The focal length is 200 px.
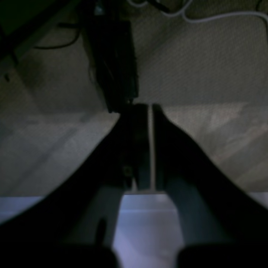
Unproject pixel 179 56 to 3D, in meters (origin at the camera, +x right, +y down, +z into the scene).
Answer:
(0.128, -0.216, 0.559)

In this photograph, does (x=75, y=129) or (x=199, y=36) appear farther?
(x=75, y=129)

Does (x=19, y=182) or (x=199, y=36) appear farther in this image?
(x=19, y=182)

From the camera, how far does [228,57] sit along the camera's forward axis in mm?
550

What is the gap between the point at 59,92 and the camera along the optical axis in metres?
0.651

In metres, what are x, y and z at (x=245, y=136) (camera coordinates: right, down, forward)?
(0.422, 0.009, 0.741)

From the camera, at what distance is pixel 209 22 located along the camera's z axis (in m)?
0.496

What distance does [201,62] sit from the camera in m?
0.567

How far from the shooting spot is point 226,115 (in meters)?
0.683

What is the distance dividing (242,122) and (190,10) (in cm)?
42.2

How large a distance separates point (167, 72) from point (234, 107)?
26.8 centimetres

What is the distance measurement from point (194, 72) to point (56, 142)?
1.839 ft

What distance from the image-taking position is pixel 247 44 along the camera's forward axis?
525mm

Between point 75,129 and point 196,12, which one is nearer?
point 196,12

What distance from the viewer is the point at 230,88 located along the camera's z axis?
2.012 feet

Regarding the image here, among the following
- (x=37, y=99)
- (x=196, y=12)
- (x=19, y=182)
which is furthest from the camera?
(x=19, y=182)

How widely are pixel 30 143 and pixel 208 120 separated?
67.0cm

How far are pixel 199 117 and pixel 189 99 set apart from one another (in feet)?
0.286

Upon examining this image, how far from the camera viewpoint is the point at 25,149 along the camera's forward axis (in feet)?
2.743

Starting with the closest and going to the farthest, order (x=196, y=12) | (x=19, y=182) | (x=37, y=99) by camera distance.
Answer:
(x=196, y=12) < (x=37, y=99) < (x=19, y=182)

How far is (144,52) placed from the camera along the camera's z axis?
559 mm

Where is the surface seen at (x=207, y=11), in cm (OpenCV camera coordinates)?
(17.6, -29.5, 47.7)

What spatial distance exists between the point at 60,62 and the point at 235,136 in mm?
641
